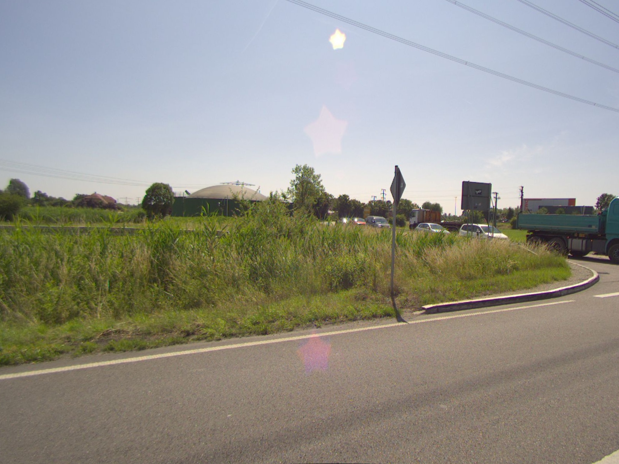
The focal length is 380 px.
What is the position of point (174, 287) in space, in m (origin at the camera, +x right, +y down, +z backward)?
(-2.72, 1.08, -7.91)

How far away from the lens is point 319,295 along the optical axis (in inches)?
303

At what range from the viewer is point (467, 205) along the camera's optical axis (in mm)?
21927

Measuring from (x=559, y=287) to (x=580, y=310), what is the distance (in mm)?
2595

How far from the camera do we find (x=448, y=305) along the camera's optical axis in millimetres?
7460

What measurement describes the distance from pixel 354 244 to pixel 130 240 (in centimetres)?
598

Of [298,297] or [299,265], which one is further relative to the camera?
[299,265]

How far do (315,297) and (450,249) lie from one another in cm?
615

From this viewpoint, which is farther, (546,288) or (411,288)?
(546,288)

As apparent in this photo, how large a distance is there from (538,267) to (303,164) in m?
59.9

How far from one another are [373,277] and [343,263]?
0.89 meters

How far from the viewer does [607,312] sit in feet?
23.1

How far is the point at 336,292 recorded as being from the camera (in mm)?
7778

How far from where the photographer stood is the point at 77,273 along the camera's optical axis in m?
7.46

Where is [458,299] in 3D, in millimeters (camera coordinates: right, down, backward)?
(3086, 1333, -7681)

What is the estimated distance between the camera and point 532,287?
9349 millimetres

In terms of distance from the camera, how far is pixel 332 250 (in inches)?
434

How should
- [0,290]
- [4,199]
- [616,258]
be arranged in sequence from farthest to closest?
[4,199]
[616,258]
[0,290]

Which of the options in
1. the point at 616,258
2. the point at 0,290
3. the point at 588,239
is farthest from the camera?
the point at 588,239

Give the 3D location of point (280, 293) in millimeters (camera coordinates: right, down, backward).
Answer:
(-607, 1264, -8168)

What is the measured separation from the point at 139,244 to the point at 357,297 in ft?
14.8

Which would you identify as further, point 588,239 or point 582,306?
point 588,239

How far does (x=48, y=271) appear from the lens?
749 centimetres
